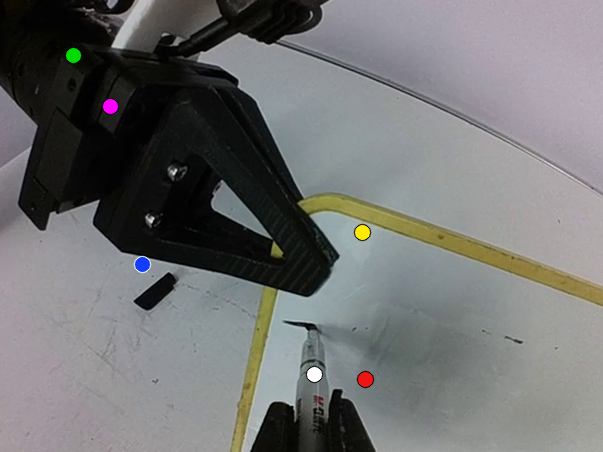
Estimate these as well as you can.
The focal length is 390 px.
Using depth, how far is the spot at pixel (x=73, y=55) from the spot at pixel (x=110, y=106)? Estimated: 2.1 centimetres.
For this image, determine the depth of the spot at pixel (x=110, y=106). I'd say 10.1 centimetres.
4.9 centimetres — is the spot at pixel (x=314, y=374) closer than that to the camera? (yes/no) no
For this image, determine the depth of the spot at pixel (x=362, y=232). Maybe 13.5 centimetres.
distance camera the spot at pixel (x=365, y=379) The camera is 14.7 centimetres from the spot at pixel (x=365, y=379).
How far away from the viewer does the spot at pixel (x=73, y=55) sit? Maybe 9.5 centimetres.
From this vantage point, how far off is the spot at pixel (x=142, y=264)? Roughly 35.2 centimetres.
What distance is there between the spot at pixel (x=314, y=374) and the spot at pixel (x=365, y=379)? Around 4.5 centimetres, point to point.
